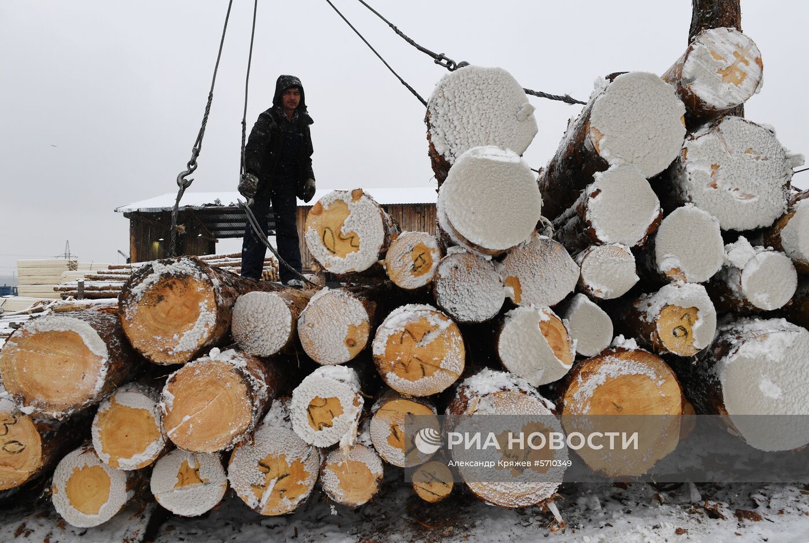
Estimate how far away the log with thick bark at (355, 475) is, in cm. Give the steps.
Opposite edges: (320, 475), (383, 475)
True span: about 28.7 cm
Apparent span = 383 - 320 = 63 px
Focal length: about 390 px
Depth = focal length * true span / apparent span = 390 * 28.7 / 63 = 177.7 cm
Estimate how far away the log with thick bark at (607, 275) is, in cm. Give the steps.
Opposite edges: (579, 277), (639, 277)
True span: about 26.8 cm
Apparent span = 639 - 579 = 60 px
Depth = focal length * true span / apparent span = 390 * 26.8 / 60 = 174.2 cm
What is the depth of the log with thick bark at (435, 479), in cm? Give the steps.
Opposite edges: (432, 460), (432, 503)
True span: about 19.4 cm
Apparent span = 503 - 460 = 43 px
Depth = focal length * true span / apparent span = 390 * 19.4 / 43 = 176.0 cm
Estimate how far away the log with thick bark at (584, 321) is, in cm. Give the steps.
Opposite edges: (576, 294), (600, 352)
True span: about 27.8 cm
Apparent span = sqrt((600 - 576)^2 + (352 - 294)^2) = 63 px
Depth = focal length * true span / apparent span = 390 * 27.8 / 63 = 172.1 cm
